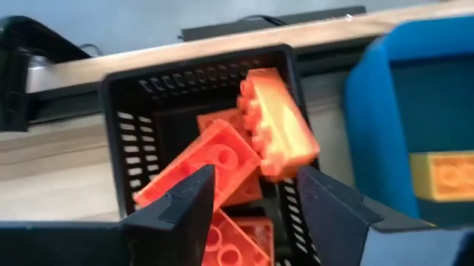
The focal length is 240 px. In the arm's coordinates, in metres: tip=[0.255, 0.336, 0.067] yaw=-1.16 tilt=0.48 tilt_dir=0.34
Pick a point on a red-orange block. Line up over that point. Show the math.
Red-orange block: at (278, 122)
Spot straight below the gripper: (254, 174)
Offset right in the picture ≈ 0.011 m
Offset up in the picture ≈ 0.029 m
Picture right, in the arm's axes = (cos(yaw), sin(yaw)) = (cos(-1.16), sin(-1.16)) = (0.399, -0.917)
Picture up, in the arm's axes = (-sin(yaw), cos(yaw)) = (0.917, 0.399)
Move = offset right × picture right + offset up × picture up = 0.011 × (0.399, -0.917) + 0.029 × (0.917, 0.399) = (0.031, 0.001) m
Goal = tip + move = (0.255, 0.336) + (0.031, 0.001) = (0.286, 0.337) m
Length of the move = √(0.031² + 0.001²) = 0.031 m
Lined up to begin with (within 0.02 m)? 0.031 ≥ 0.02, so no
